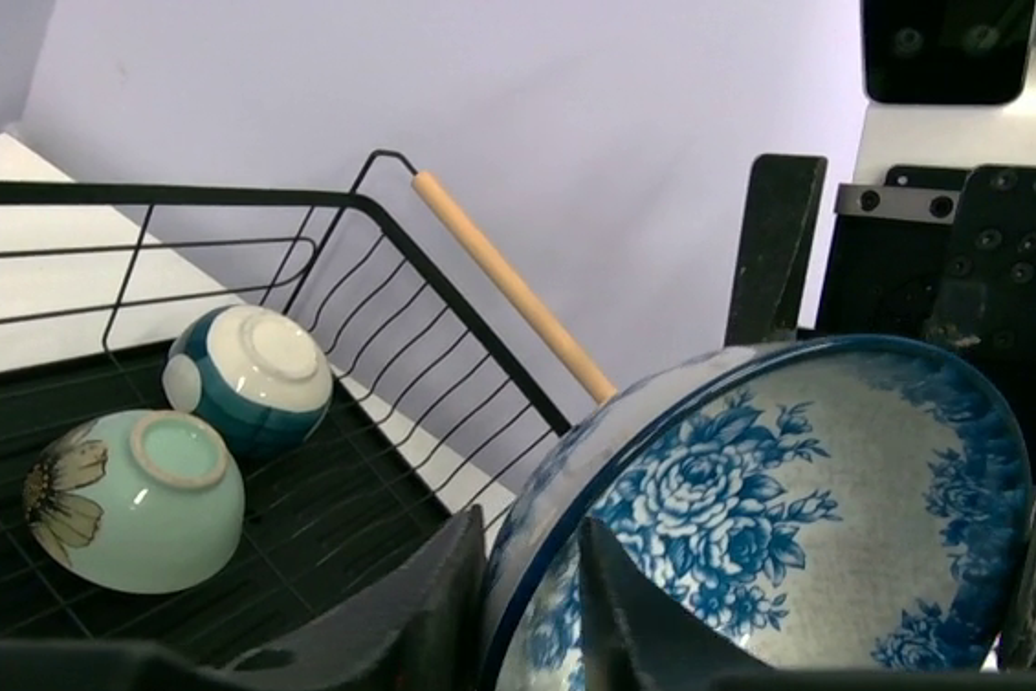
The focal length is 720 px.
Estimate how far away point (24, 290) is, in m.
0.522
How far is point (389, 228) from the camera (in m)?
0.578
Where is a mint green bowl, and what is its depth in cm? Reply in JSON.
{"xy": [136, 495], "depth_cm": 38.3}
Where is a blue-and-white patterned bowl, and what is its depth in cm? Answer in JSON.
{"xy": [246, 371], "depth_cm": 47.5}
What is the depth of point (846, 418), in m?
0.151
